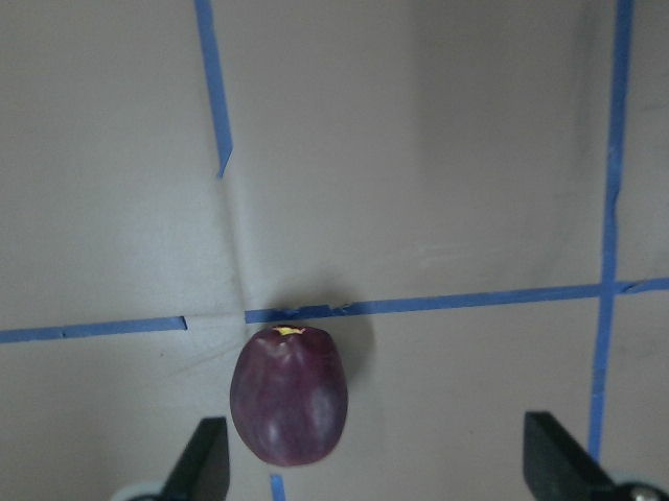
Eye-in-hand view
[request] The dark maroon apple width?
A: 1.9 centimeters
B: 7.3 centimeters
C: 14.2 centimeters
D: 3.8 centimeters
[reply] B
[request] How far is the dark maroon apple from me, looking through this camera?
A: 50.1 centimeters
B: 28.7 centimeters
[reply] B
